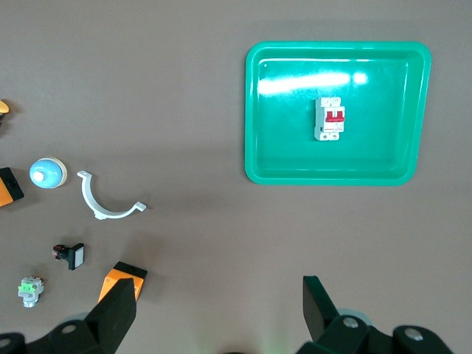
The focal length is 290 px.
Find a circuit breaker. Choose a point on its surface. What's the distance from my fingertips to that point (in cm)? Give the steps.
Where the fingertips would meet: pixel (218, 282), depth ≈ 16.4 cm
Circuit breaker: pixel (330, 113), depth ≈ 49.4 cm
Forward = object depth - fingertip depth = 49.4 - 16.4 = 33.0 cm
Right of the fingertips ≈ 17.1 cm
Down from the fingertips ≈ -17.1 cm
Total distance = √(forward² + right² + down²) = √(33.0² + 17.1² + (-17.1)²) = 40.9 cm
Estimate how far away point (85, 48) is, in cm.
54.0
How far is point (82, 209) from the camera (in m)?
0.617
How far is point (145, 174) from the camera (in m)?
0.595
